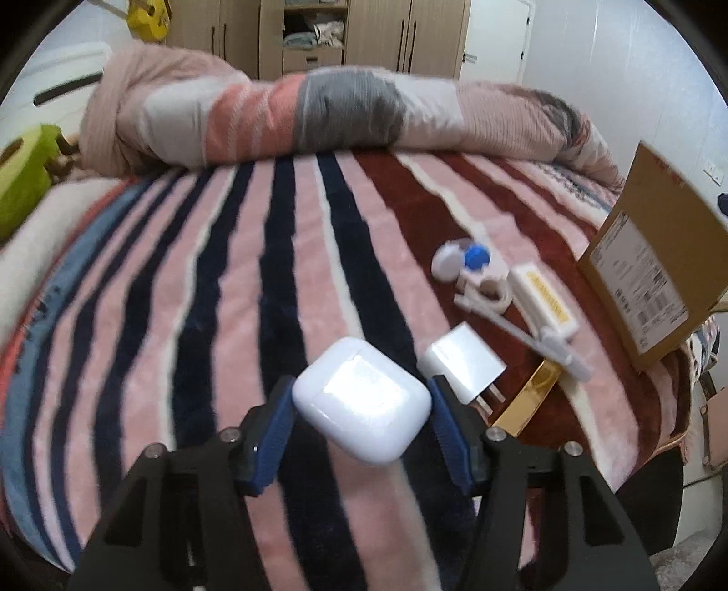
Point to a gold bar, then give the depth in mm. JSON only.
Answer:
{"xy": [530, 393], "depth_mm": 144}

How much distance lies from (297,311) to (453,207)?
0.230 m

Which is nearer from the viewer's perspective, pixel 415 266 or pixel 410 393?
pixel 410 393

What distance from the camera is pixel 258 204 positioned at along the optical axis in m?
0.308

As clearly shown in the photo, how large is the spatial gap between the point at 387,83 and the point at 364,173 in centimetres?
25.0

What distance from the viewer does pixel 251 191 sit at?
1.108ft

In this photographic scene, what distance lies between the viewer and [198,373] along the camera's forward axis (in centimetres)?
16.2

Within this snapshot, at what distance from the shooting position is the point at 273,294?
0.699ft

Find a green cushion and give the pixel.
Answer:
(22, 177)

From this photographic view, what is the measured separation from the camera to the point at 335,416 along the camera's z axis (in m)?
0.100

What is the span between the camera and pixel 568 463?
0.056 metres

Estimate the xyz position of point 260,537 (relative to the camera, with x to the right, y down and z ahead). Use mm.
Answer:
(-56, 125, 105)

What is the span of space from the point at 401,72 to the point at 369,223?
1979 millimetres

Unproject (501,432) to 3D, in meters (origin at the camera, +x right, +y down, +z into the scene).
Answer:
(0.046, 0.042, 0.079)

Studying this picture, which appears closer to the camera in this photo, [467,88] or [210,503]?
[210,503]

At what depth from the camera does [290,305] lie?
20.6 cm

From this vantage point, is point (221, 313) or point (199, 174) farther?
point (199, 174)

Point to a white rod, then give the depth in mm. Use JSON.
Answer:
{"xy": [523, 334], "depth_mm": 202}

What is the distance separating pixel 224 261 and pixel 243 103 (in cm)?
31.9

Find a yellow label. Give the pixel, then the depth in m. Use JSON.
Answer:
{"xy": [547, 297], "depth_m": 0.209}

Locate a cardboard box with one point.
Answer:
(655, 268)

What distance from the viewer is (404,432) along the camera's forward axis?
3.91 inches

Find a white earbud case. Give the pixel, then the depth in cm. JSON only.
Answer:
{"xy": [361, 402], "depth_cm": 10.3}
